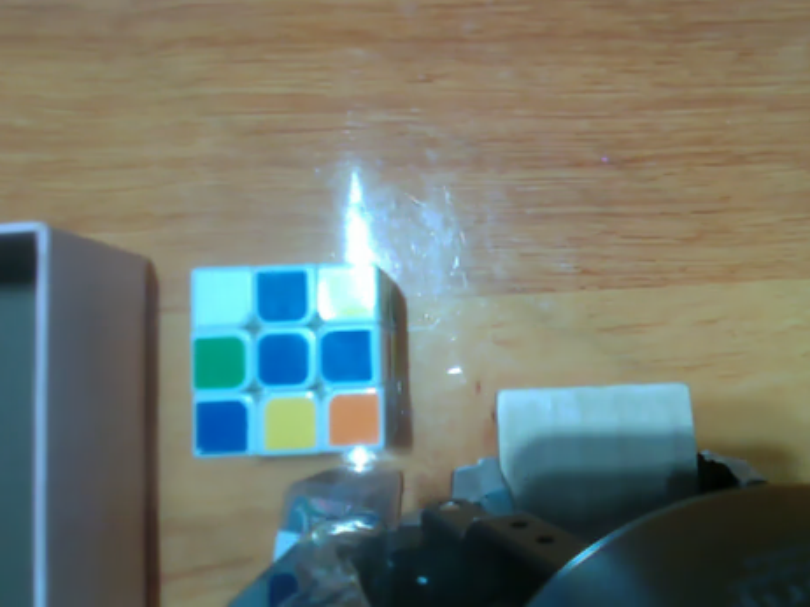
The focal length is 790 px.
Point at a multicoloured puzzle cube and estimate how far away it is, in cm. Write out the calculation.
Location: (295, 341)
Opposite edges: (294, 265), (294, 453)
Apparent span = 453 - 265 = 188 px
Actual span ≈ 5.5 cm
Distance from the camera = focal length · actual span / apparent span = 790 · 5.5 / 188 = 23.1 cm
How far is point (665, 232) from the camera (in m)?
0.291
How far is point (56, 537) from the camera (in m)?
0.218
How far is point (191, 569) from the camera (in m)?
0.282
